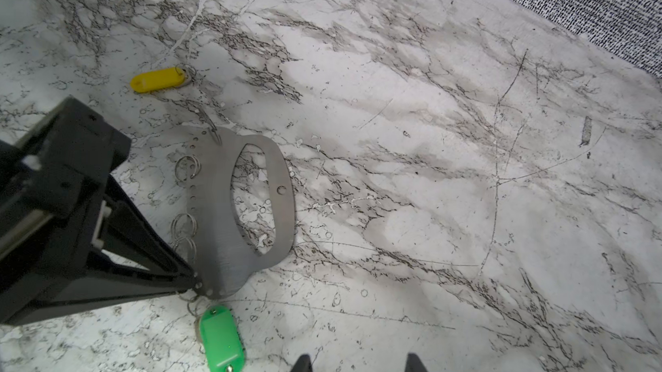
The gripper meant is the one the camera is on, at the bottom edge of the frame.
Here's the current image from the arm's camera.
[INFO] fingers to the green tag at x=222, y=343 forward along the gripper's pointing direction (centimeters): 7
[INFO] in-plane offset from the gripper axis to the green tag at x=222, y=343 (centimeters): 9 to the left, 7 down
